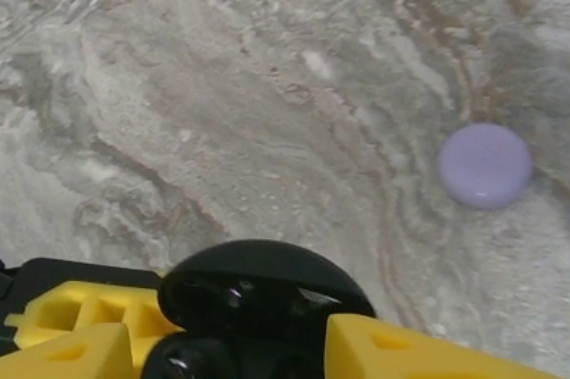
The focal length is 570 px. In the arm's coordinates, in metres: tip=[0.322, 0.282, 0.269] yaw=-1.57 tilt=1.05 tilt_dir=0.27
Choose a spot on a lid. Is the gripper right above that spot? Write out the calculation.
Lid: pixel (253, 288)
Going straight down, the gripper lands at: (289, 369)
Error right in the picture ~ -0.005 m
Error up in the picture ~ 0.015 m
Picture right, in the arm's axes = (cos(yaw), sin(yaw)) = (cos(-1.57), sin(-1.57)) = (0.001, -1.000)
Picture up, in the arm's axes = (-sin(yaw), cos(yaw)) = (1.000, 0.001)
Move = error right * picture right + error up * picture up = -0.005 * (0.001, -1.000) + 0.015 * (1.000, 0.001) = (0.015, 0.005) m
Target = tip + move = (0.322, 0.282) + (0.015, 0.005) = (0.337, 0.287) m
Length of the move = sqrt(0.015**2 + 0.005**2) = 0.016 m
Lined up (within 0.02 m)? 0.016 < 0.02, so yes
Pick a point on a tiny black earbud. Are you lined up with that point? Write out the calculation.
Tiny black earbud: pixel (201, 365)
Going straight down, the gripper lands at: (289, 369)
Error right in the picture ~ -0.017 m
Error up in the picture ~ 0.001 m
Picture right, in the arm's axes = (cos(yaw), sin(yaw)) = (cos(-1.57), sin(-1.57)) = (0.001, -1.000)
Picture up, in the arm's axes = (-sin(yaw), cos(yaw)) = (1.000, 0.001)
Move = error right * picture right + error up * picture up = -0.017 * (0.001, -1.000) + 0.001 * (1.000, 0.001) = (0.001, 0.017) m
Target = tip + move = (0.322, 0.282) + (0.001, 0.017) = (0.323, 0.299) m
Length of the move = sqrt(0.001**2 + 0.017**2) = 0.017 m
Lined up (within 0.02 m)? 0.017 < 0.02, so yes
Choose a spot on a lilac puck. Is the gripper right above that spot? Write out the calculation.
Lilac puck: pixel (484, 163)
Going straight down, the gripper lands at: (289, 369)
Error right in the picture ~ 0.055 m
Error up in the picture ~ 0.128 m
Picture right, in the arm's axes = (cos(yaw), sin(yaw)) = (cos(-1.57), sin(-1.57)) = (0.001, -1.000)
Picture up, in the arm's axes = (-sin(yaw), cos(yaw)) = (1.000, 0.001)
Move = error right * picture right + error up * picture up = 0.055 * (0.001, -1.000) + 0.128 * (1.000, 0.001) = (0.128, -0.055) m
Target = tip + move = (0.322, 0.282) + (0.128, -0.055) = (0.450, 0.227) m
Length of the move = sqrt(0.128**2 + (-0.055)**2) = 0.139 m
Lined up (within 0.02 m)? 0.139 >= 0.02, so no
